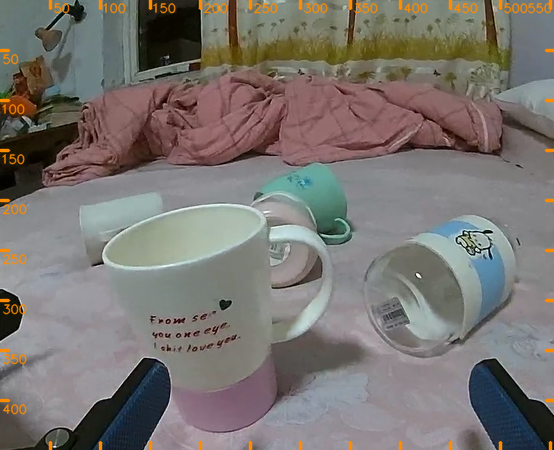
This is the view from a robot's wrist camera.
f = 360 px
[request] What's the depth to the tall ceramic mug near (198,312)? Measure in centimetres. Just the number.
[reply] 13.8
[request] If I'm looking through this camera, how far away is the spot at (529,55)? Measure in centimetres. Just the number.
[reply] 100.0
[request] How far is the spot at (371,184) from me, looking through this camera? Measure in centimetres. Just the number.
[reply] 67.2
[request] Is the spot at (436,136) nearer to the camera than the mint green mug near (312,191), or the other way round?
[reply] mint green mug near (312,191)
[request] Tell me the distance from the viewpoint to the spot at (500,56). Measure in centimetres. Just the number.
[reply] 99.8
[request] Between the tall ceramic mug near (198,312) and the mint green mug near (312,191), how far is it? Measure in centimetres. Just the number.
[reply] 29.3
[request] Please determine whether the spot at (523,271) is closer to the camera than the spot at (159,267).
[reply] No
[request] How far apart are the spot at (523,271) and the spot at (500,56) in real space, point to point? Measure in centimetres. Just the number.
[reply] 109.8
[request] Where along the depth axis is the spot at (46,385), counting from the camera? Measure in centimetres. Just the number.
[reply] 19.3
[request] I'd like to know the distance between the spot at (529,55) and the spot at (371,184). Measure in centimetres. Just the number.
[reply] 99.7
